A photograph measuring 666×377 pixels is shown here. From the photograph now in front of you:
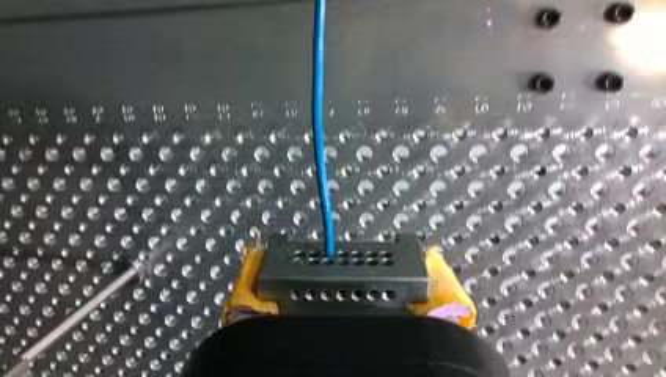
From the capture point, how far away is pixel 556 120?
0.23m

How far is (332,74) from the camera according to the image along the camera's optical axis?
248 millimetres

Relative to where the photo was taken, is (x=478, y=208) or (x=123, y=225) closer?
(x=478, y=208)

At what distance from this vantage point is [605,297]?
0.26 m

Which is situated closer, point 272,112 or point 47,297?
point 272,112

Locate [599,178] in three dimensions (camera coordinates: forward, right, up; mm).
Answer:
(240, 133, 12)

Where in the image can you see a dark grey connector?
(343, 266)

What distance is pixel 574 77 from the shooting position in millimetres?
226

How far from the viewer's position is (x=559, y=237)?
255 millimetres

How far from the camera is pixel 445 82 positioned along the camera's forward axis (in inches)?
9.38

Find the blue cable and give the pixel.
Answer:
(321, 118)

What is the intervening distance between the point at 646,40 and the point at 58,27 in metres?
0.30

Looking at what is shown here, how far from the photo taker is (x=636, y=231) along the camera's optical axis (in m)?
0.25

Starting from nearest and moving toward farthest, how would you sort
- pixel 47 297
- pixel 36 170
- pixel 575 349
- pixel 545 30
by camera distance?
1. pixel 545 30
2. pixel 575 349
3. pixel 36 170
4. pixel 47 297

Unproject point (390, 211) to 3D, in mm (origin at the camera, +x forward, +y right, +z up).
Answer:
(269, 31, -5)

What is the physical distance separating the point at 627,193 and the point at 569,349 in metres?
0.10

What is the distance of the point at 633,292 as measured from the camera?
258 millimetres

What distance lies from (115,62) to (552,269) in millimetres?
271
